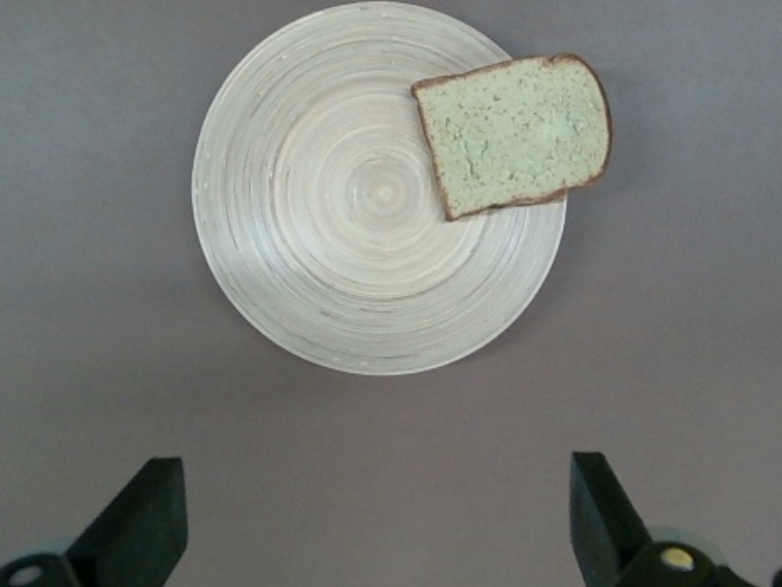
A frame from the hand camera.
Figure out whether the plate at <335, 216> lies left or right of the hand.
left
From the fingertips, how far forward (along the gripper axis) is the plate at <335, 216>? Give it in cm. Roughly is fine.
40 centimeters
Gripper vs the plate at <335, 216> in the camera picture: move up or move down to point straight at it?
up
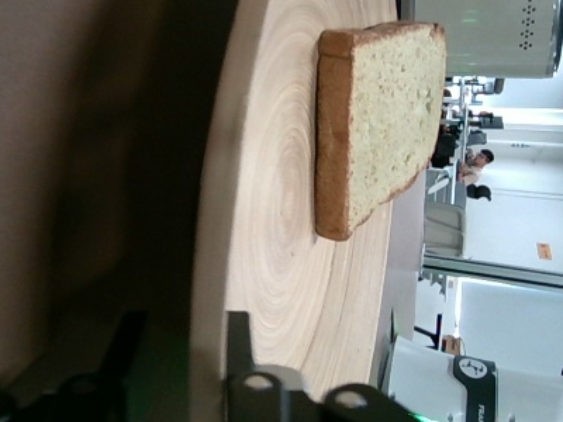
Figure out whether the plate at <289, 146> lies left or right of the hand.
right
From the fingertips, how far forward (along the gripper axis) is the plate at <289, 146>? Give it in cm. Roughly is fine.
8 centimeters
Gripper vs the bread at <380, 123> in the camera picture: move up or move down to point straight at it?
up
